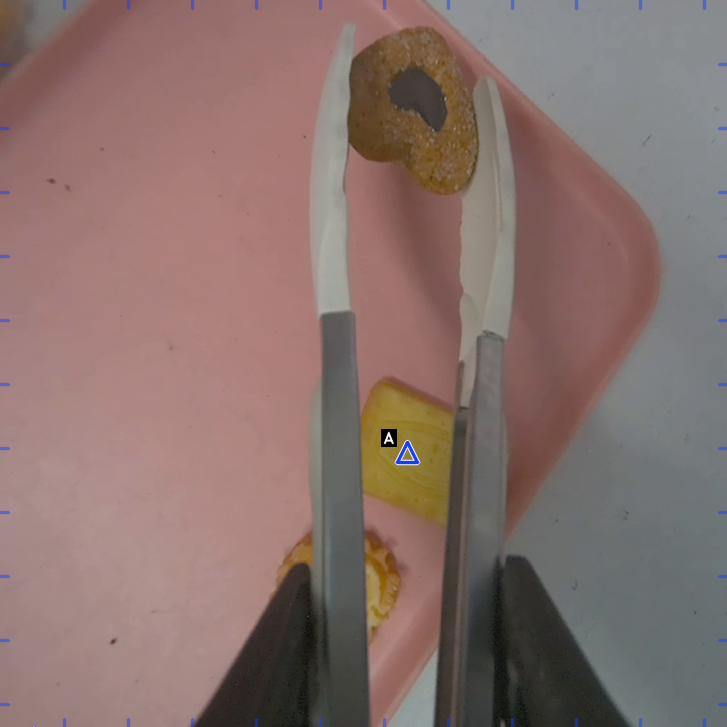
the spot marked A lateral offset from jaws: Right by 0.007 m
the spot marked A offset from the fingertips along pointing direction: 0.062 m
